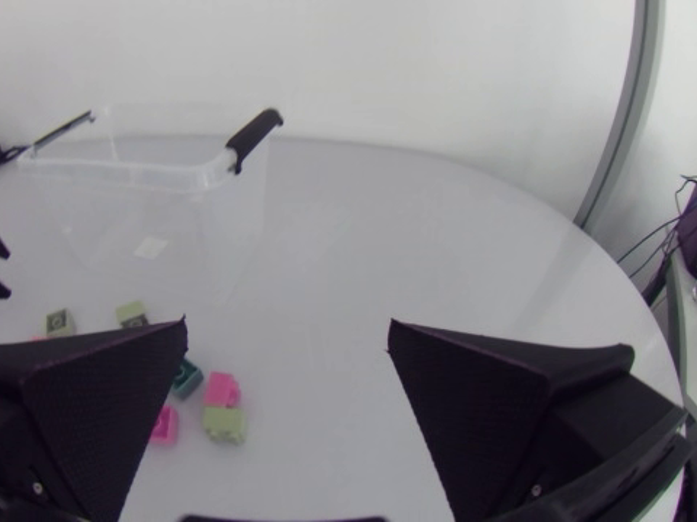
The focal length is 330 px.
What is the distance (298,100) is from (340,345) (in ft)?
1.758

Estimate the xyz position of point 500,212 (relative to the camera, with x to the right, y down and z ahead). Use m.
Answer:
(0.283, -0.084, 0.561)

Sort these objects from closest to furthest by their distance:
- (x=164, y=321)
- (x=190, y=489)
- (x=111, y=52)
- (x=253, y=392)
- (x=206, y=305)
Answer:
(x=190, y=489), (x=253, y=392), (x=164, y=321), (x=206, y=305), (x=111, y=52)

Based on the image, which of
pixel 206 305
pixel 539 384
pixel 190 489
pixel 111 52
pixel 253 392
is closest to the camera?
pixel 539 384

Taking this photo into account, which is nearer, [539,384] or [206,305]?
[539,384]

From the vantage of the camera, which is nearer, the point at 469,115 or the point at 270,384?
the point at 270,384

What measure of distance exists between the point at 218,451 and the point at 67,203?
0.971 feet

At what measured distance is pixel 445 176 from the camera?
63.8 cm

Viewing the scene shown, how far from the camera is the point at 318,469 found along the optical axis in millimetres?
231

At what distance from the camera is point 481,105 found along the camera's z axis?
64.2 cm

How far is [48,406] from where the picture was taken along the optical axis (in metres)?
0.034

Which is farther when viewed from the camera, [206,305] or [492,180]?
[492,180]

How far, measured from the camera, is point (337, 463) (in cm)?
23.7

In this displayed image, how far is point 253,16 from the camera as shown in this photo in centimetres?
50.3

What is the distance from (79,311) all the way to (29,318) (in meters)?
0.082

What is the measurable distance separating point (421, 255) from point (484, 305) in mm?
109

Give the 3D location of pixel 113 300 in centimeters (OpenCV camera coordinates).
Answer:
(-27.1, 5.1, 31.5)

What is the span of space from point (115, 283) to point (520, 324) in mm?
506

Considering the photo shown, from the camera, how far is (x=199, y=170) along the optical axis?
207 mm

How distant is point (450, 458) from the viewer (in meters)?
0.068

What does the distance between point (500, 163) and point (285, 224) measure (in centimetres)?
58.0

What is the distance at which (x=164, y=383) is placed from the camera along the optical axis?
0.256 ft

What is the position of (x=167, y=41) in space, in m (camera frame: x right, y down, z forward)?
(-0.367, -0.474, 0.511)
